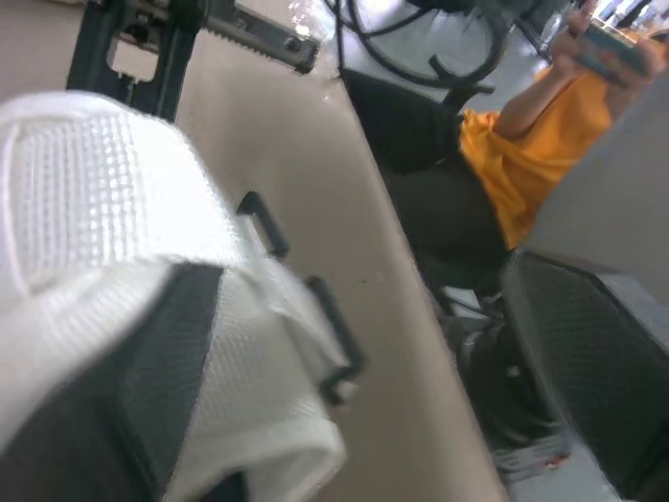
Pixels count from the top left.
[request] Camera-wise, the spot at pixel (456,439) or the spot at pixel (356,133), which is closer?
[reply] the spot at pixel (456,439)
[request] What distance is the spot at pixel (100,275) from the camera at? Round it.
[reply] 3 inches
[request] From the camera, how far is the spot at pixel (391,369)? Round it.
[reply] 8 inches
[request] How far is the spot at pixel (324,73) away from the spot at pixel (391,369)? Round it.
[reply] 10 inches
